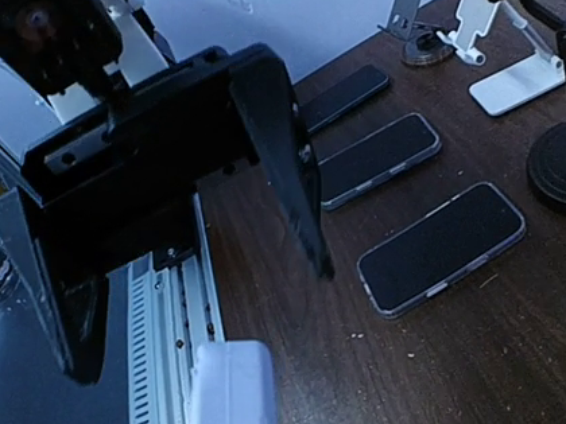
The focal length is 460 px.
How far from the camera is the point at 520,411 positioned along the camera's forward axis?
27.1 centimetres

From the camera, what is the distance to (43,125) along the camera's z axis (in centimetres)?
71.4

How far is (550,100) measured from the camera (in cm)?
43.4

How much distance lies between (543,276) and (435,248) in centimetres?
10.0

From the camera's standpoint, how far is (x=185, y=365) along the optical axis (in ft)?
1.470

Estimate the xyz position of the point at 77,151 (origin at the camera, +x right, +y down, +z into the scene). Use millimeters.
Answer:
(-82, -25, 170)

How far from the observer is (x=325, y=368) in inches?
14.74

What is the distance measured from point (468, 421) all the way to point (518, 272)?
5.01 inches

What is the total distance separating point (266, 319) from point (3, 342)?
1.697 ft

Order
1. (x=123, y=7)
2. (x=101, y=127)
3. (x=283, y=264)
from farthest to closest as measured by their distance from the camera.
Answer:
(x=283, y=264) > (x=123, y=7) > (x=101, y=127)

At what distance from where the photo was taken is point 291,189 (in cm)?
14.2

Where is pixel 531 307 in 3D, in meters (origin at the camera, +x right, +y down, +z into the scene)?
(0.195, 0.074, 0.316)

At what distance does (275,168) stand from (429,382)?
0.839 feet

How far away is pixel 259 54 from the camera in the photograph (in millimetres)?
161

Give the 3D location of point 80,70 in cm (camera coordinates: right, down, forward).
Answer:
(-6.7, -4.7, 13.7)

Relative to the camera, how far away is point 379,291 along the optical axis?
390mm

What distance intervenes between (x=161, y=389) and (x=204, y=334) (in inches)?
2.95

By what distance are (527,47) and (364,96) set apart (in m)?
0.232

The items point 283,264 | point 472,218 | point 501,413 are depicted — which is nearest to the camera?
point 501,413

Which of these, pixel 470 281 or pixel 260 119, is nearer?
pixel 260 119

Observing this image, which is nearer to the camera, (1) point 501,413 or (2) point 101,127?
(2) point 101,127

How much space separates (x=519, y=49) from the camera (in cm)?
51.1

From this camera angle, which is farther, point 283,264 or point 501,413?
point 283,264
